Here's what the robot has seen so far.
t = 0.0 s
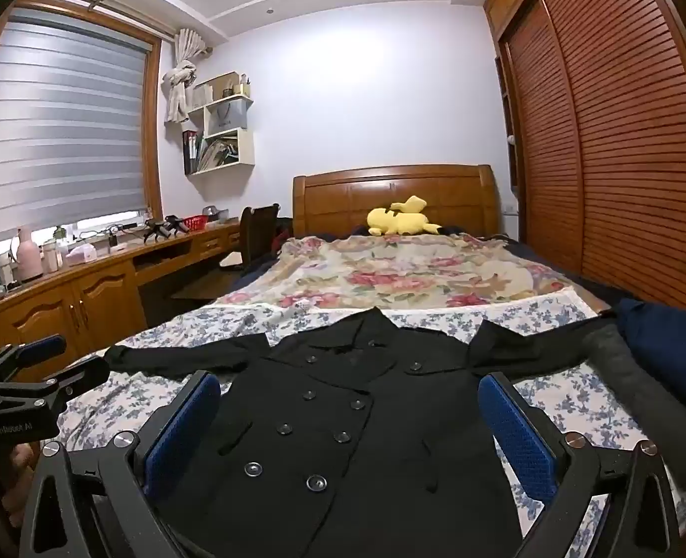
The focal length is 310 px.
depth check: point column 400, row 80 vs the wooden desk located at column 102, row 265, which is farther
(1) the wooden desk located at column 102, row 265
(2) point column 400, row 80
2
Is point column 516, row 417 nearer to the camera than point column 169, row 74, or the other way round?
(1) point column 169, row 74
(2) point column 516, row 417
2
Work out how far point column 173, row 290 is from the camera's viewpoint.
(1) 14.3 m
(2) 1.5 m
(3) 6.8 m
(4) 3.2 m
2
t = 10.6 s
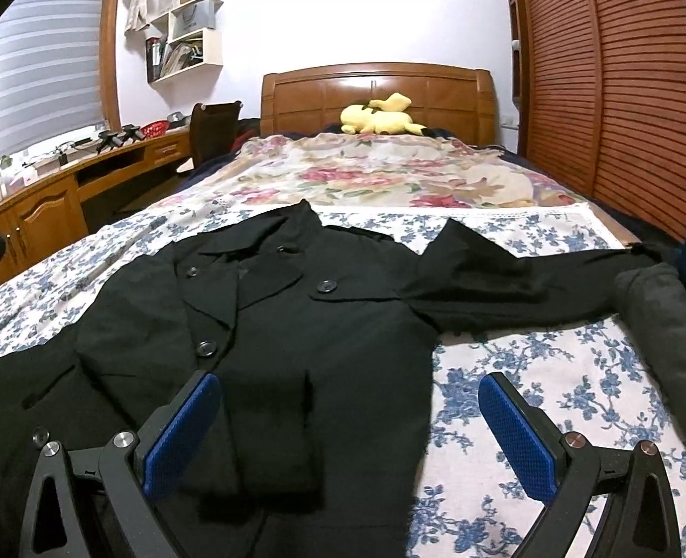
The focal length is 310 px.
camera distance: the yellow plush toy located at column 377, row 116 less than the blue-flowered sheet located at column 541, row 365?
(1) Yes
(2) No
2
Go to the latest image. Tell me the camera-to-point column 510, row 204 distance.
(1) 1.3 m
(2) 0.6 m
2
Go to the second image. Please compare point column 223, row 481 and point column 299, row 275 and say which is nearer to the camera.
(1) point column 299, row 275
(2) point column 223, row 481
2
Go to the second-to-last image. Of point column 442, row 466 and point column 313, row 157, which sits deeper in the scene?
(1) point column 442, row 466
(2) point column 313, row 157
2
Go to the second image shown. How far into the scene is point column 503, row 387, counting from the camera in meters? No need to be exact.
0.1 m
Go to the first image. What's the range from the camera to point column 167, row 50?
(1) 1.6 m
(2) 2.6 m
1
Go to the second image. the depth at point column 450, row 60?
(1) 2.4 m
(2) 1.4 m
2
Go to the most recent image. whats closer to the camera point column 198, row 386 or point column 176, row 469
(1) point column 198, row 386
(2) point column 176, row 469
2
